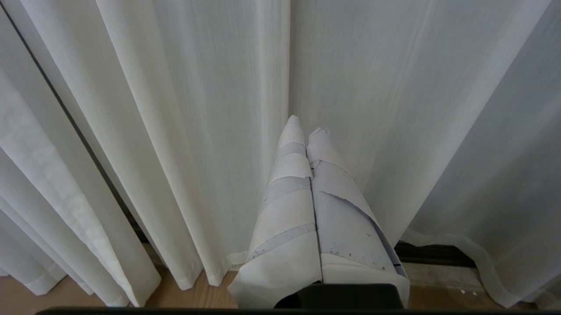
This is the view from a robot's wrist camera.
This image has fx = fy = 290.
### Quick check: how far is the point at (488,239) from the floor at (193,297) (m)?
0.974 metres

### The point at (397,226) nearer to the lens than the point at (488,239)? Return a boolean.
True

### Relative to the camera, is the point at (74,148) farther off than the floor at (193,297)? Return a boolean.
False

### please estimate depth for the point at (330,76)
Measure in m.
0.532 metres

